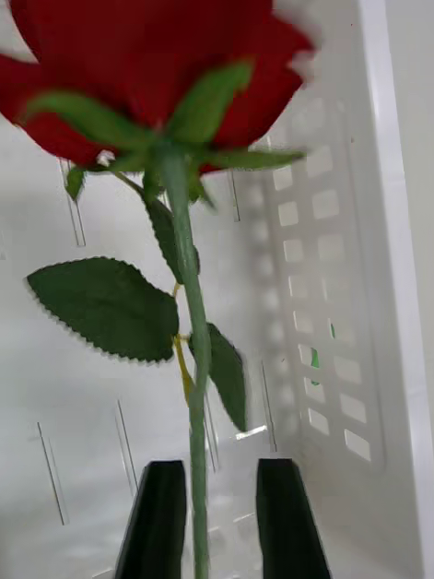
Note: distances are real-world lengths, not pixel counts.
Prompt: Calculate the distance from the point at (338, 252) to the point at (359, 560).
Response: 19 cm.

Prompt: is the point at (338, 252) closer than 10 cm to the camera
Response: No.

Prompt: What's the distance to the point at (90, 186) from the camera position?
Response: 23 cm.

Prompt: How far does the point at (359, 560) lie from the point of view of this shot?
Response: 22 cm.

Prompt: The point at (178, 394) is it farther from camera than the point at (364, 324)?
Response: Yes.

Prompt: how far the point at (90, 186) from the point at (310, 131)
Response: 14 cm.

